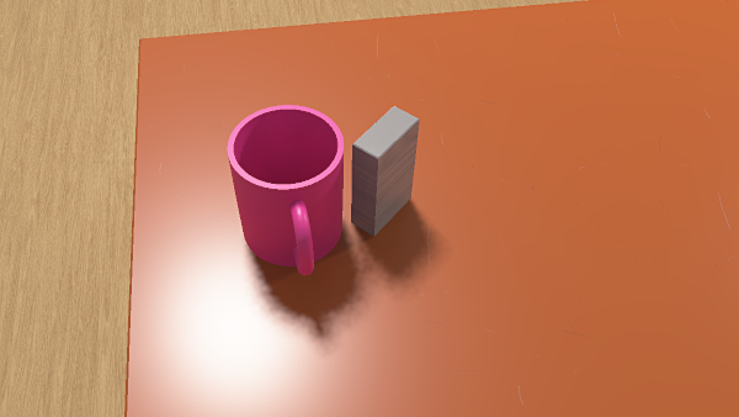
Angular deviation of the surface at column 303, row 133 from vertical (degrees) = 1°
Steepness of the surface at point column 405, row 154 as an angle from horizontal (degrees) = 90°
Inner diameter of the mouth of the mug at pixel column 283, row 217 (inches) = 3 inches
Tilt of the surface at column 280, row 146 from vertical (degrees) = 1°
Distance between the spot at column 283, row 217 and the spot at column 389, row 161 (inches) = 3 inches
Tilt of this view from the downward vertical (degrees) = 39°
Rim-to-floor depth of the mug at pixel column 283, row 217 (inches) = 3 inches
